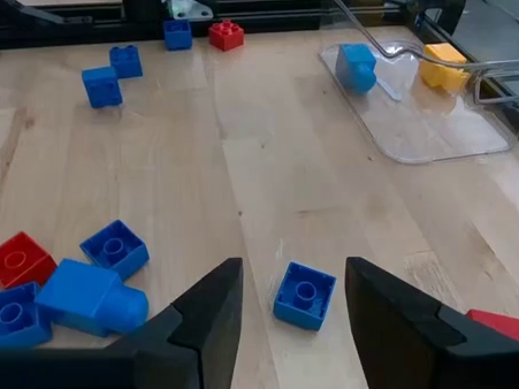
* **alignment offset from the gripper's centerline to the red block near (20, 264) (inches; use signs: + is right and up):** (-6.6, -2.6)
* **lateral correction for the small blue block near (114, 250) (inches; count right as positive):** -4.4
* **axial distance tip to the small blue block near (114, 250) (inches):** 5.3
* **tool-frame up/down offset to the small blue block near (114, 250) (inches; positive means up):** -2.5
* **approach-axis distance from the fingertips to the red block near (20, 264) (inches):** 4.7
